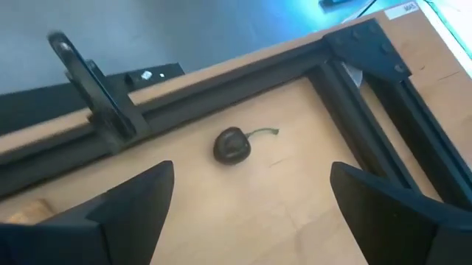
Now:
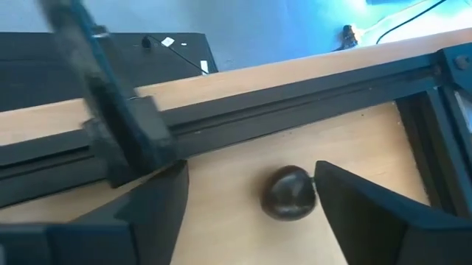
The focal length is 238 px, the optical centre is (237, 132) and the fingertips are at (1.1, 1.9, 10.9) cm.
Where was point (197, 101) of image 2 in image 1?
[158, 95]
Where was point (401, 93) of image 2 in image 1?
[300, 69]
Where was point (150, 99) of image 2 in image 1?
[129, 98]
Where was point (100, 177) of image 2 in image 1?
[105, 151]
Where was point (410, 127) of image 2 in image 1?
[320, 92]
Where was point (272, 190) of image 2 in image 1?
[218, 144]
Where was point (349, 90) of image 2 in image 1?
[265, 73]
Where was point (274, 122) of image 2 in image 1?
[214, 101]
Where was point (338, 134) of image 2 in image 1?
[269, 104]
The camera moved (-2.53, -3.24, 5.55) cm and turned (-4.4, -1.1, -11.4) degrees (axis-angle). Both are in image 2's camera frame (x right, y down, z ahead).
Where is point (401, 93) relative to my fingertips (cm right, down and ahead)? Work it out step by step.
Match in image 1: (300, 69)
Lens distortion: small
With the camera's turn undone = (300, 69) rotated by (4.4, 1.1, 11.4) degrees = (320, 63)
Parallax in x = 320 - 401 = -81 px
Pixels from centre = 320 - 237 = 83 px
Depth = (focal length * move right - pixels from centre * move ahead) / parallax = (238 * (-2.53) - 83 * 5.55) / (-81) = (-602.14 - 460.65) / (-81) = -1062.79 / (-81) = 13.1 cm
Right of the camera = (x - centre x) * depth / focal length = (401 - 237) * 13.1 / 238 = 9.0 cm
Down from the camera = (y - centre y) * depth / focal length = (93 - 132) * 13.1 / 238 = -2.1 cm
From the fingertips = (right, down, depth) - fingertips = (9.0, -2.1, 13.1) - (1.1, 1.9, 10.9) = (7.9, -4.0, 2.2) cm
Would closing now pinch that exact spot? no
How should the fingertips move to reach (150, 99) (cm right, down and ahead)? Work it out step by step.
Match in image 1: (129, 98)
Lens distortion: small
With the camera's turn undone = (129, 98) rotated by (4.4, 1.1, 11.4) degrees = (143, 59)
Parallax in y = 59 - 99 = -40 px
Pixels from centre = 59 - 132 = -73 px
Depth = (focal length * move down - pixels from centre * move ahead) / parallax = (238 * (-3.24) - (-73) * 5.55) / (-40) = (-771.12 - (-405.15)) / (-40) = -365.97 / (-40) = 9.1 cm
Right of the camera = (x - centre x) * depth / focal length = (150 - 237) * 9.1 / 238 = -3.3 cm
Down from the camera = (y - centre y) * depth / focal length = (99 - 132) * 9.1 / 238 = -1.3 cm
From the fingertips = (right, down, depth) - fingertips = (-3.3, -1.3, 9.1) - (1.1, 1.9, 10.9) = (-4.4, -3.2, -1.8) cm
Would closing now pinch that exact spot? no
